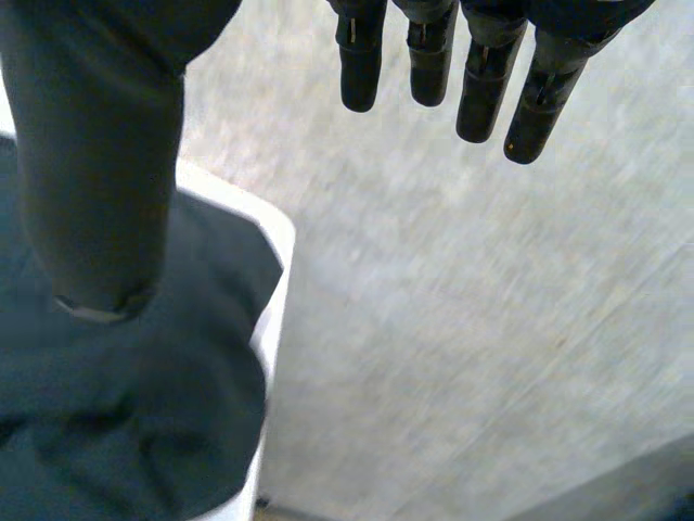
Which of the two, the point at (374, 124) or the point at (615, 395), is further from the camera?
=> The point at (615, 395)
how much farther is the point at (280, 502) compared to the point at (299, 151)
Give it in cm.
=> Approximately 39.9 cm
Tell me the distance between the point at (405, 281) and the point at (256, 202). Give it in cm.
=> Approximately 25.8 cm
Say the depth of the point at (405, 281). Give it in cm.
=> Approximately 67.0 cm
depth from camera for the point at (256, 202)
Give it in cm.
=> Approximately 58.5 cm
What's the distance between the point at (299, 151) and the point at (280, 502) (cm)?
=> Approximately 80.8 cm
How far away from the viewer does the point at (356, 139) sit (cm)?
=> Approximately 56.2 cm
